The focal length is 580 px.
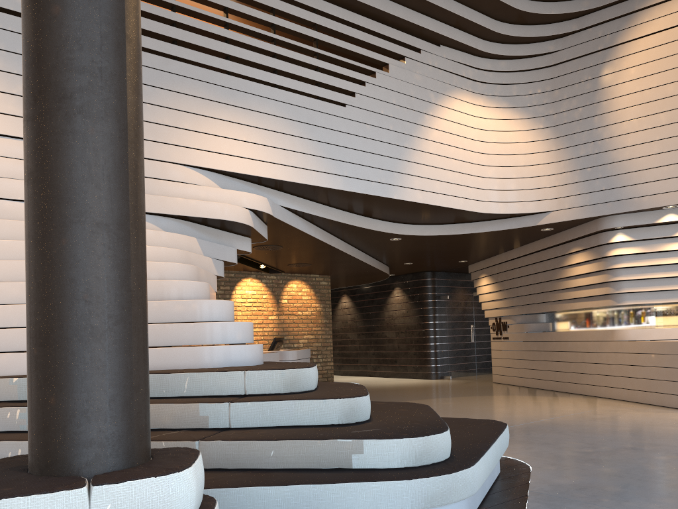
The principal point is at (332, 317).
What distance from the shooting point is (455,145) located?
8372 mm

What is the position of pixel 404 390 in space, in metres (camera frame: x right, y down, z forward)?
(1.45, 1.47, 11.80)

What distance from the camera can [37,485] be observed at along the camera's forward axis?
164 centimetres

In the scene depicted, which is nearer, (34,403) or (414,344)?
(34,403)

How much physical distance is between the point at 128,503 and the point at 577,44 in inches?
359

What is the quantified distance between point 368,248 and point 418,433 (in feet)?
24.9

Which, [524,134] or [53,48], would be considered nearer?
[53,48]

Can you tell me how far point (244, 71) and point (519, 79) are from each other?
4.65 meters

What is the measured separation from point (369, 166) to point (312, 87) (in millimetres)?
1182

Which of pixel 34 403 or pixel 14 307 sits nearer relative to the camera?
pixel 34 403

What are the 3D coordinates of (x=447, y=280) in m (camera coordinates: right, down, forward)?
(2.86, -0.94, 14.51)

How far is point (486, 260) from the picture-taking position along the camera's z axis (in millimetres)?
12639

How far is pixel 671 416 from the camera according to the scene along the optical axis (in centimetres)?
715

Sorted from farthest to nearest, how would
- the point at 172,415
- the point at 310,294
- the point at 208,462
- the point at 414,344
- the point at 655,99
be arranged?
the point at 414,344, the point at 310,294, the point at 655,99, the point at 172,415, the point at 208,462

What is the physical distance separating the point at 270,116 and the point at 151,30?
1442 millimetres

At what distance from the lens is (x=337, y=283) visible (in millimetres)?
15106

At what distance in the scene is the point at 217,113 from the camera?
607 centimetres

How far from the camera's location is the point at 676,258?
8226 millimetres

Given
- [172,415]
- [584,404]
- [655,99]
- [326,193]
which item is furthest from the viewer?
[584,404]

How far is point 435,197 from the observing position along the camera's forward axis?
8052mm

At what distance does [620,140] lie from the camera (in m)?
8.11

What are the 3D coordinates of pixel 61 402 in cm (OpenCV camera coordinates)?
(-82, 26, 177)

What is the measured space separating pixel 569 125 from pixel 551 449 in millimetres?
5311
